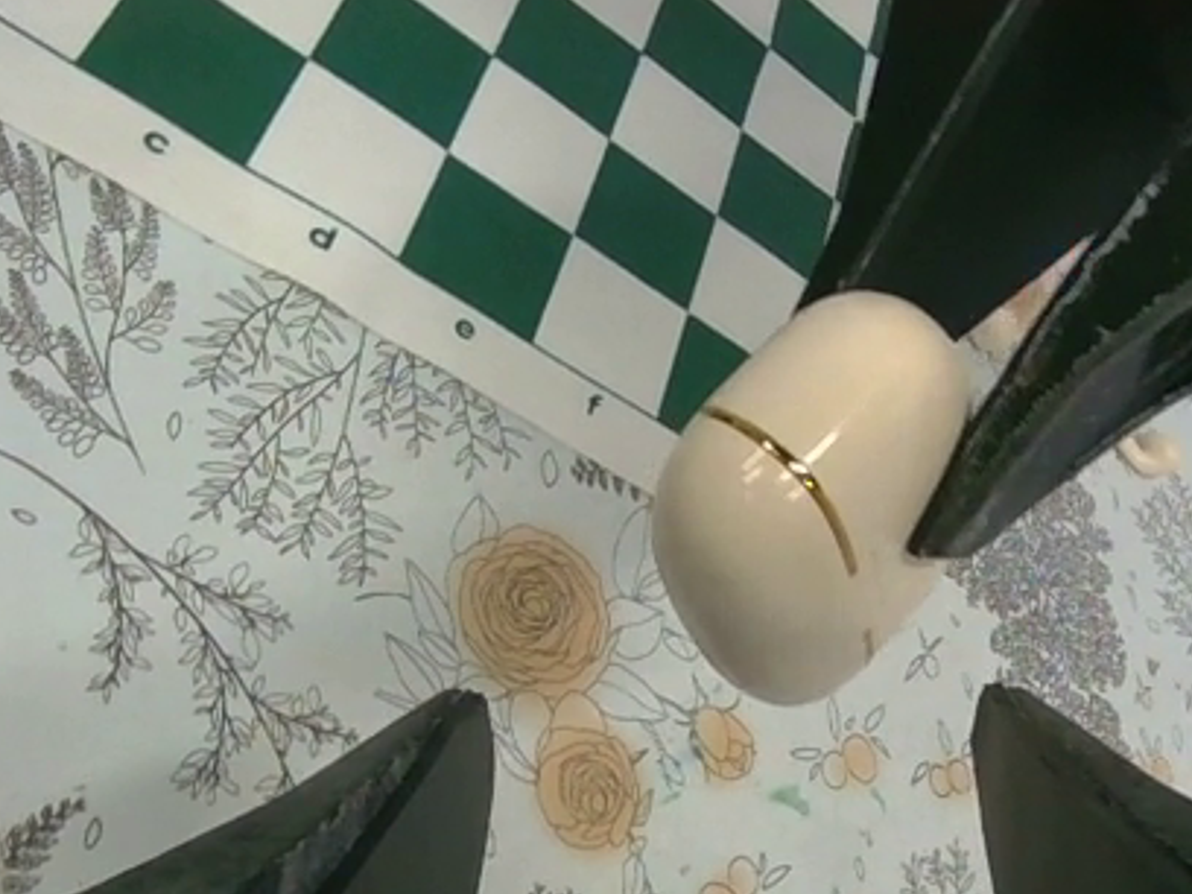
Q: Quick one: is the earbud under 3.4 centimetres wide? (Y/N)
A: N.
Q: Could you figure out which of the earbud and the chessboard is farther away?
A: The chessboard.
